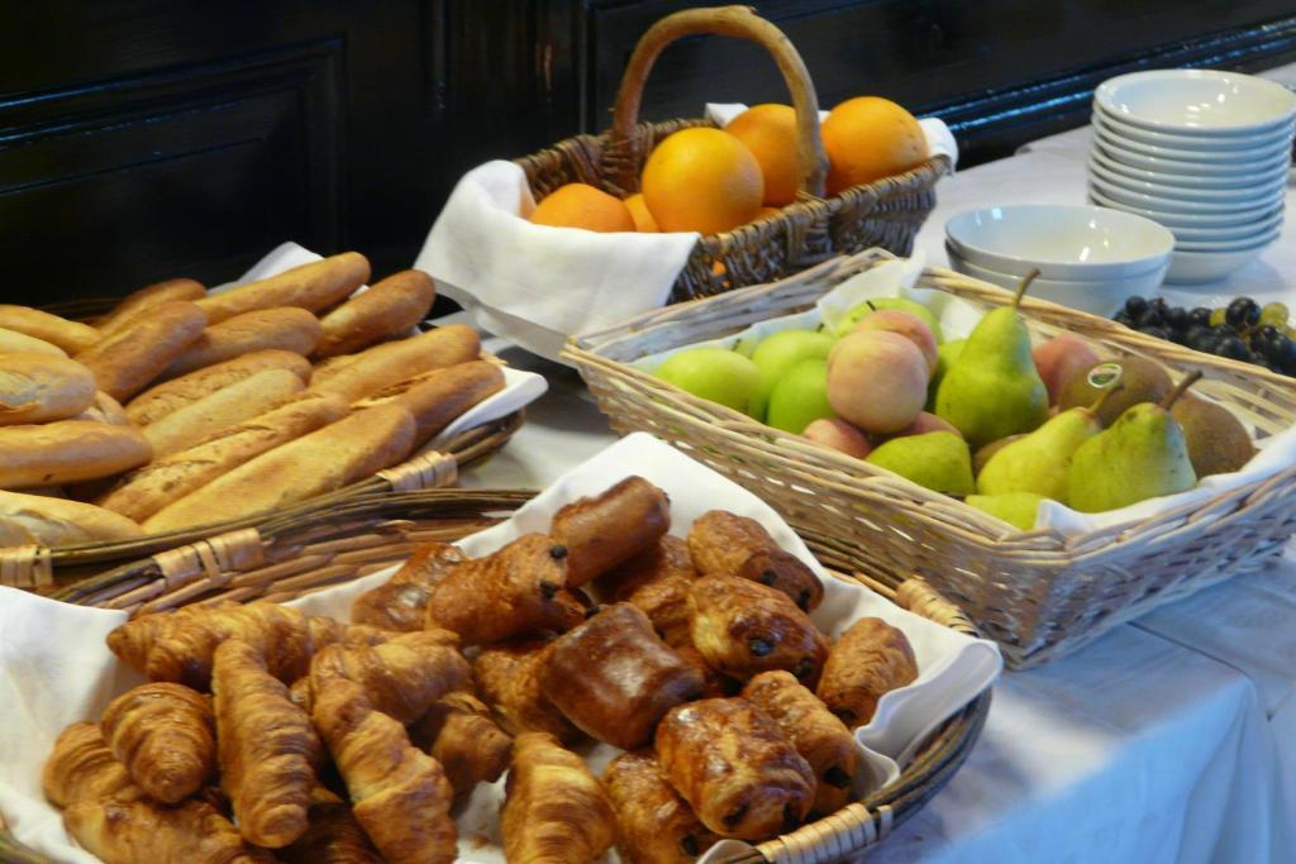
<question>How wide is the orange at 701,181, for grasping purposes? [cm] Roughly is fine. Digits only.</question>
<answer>8</answer>
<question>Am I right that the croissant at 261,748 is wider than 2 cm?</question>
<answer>yes</answer>
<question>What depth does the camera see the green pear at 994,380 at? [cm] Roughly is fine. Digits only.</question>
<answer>132</answer>
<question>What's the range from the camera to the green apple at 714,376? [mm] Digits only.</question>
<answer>1351</answer>
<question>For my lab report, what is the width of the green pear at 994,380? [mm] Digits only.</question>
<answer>56</answer>
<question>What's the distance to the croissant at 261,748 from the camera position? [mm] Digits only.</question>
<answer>1005</answer>
